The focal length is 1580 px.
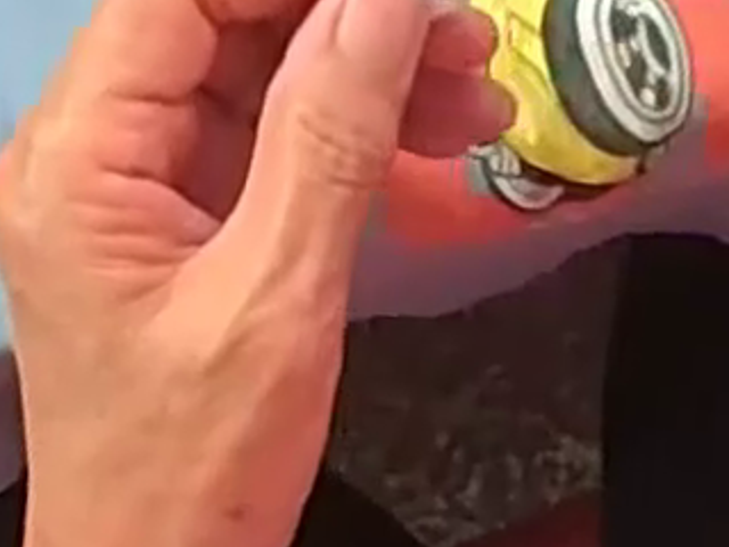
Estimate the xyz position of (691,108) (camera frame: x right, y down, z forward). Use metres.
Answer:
(0.069, -0.035, 0.332)

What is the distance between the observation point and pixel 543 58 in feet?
1.096

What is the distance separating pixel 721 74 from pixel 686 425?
8.57 inches

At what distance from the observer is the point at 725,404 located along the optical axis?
1.683 feet

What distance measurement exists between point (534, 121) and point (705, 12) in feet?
0.138

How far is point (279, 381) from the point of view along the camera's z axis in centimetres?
26.0

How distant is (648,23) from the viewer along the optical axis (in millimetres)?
329

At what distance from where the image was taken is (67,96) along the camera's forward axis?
0.265 metres

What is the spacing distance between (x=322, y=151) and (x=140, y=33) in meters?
0.036

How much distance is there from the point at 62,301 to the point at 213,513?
1.70 inches

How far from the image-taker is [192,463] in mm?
261

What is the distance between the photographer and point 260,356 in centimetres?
25.7

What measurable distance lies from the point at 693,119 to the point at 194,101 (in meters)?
0.111

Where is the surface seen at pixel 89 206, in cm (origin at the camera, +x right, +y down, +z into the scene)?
(-4.5, -1.1, 26.1)

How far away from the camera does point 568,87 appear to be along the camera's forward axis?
33.3 cm

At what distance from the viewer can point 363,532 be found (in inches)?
20.43

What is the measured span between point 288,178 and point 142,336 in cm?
3.5

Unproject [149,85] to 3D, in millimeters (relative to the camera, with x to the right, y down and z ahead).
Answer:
(-36, -31, 265)
